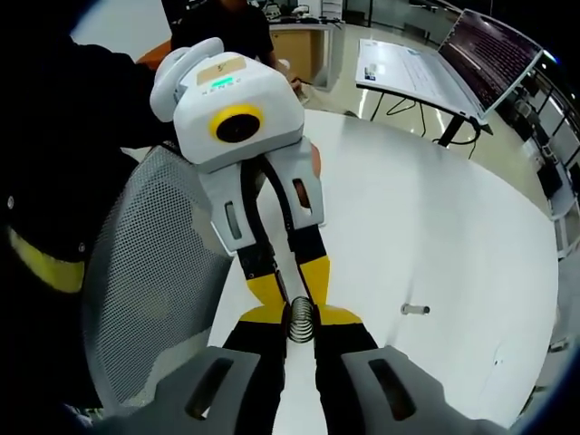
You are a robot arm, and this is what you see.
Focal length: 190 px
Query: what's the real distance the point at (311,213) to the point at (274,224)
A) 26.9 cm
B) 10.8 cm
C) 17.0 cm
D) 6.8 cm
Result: C)
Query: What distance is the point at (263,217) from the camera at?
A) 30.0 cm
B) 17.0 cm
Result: A)
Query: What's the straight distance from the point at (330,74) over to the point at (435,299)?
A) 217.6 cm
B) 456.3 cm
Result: A)
